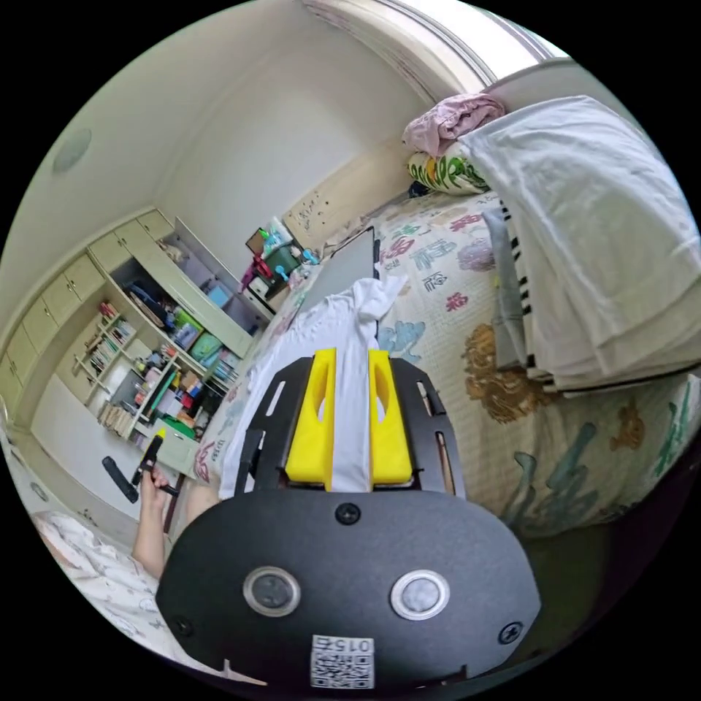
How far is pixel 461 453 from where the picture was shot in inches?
12.03

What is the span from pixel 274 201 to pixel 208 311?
2448 mm

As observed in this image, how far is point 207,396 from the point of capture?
321.2 cm

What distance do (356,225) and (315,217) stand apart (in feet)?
2.827

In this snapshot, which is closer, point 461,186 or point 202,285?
point 461,186

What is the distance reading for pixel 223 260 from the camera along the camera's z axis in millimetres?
3578

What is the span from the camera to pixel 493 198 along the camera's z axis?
869 mm

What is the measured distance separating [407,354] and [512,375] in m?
0.265

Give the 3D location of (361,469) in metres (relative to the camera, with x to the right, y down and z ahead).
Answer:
(0.026, 0.230, 0.382)

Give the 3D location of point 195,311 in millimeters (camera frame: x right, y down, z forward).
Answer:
(-2965, -871, 3291)

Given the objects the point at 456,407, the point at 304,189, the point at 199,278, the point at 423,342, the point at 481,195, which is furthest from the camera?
the point at 199,278

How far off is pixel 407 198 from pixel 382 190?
435 mm

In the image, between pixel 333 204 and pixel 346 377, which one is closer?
pixel 346 377

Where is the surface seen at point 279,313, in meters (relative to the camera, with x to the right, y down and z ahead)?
(-0.711, -0.441, 2.027)

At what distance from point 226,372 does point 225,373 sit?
2.4cm

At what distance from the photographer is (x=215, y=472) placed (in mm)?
767

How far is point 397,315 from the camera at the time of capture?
0.673m

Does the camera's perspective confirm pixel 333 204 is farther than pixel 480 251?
Yes

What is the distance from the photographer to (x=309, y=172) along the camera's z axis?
92.18 inches

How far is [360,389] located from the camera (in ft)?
1.734

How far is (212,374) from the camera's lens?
128.96 inches

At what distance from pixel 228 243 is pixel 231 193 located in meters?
1.021

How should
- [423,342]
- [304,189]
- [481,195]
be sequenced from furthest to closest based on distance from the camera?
[304,189], [481,195], [423,342]
